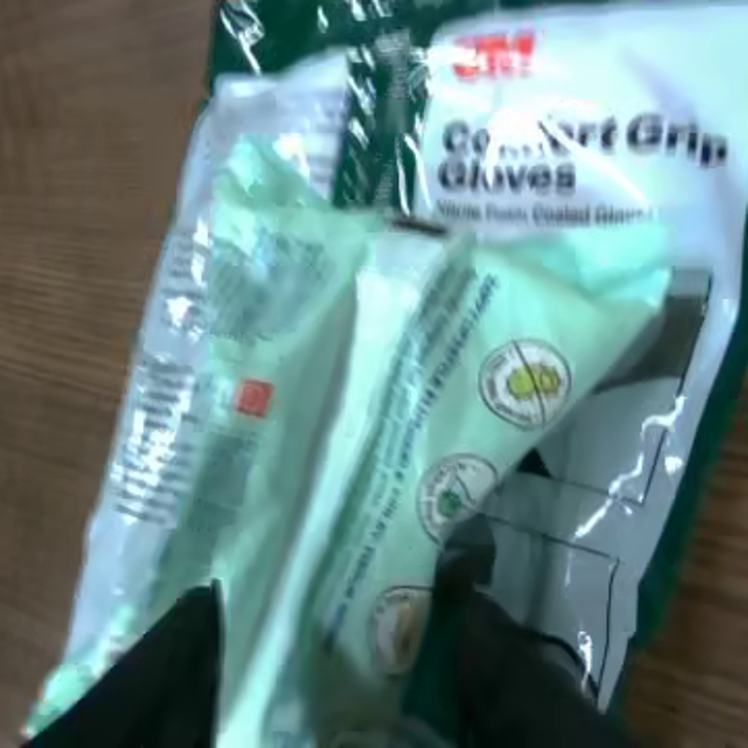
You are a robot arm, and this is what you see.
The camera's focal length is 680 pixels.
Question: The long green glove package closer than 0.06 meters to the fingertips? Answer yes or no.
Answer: Yes

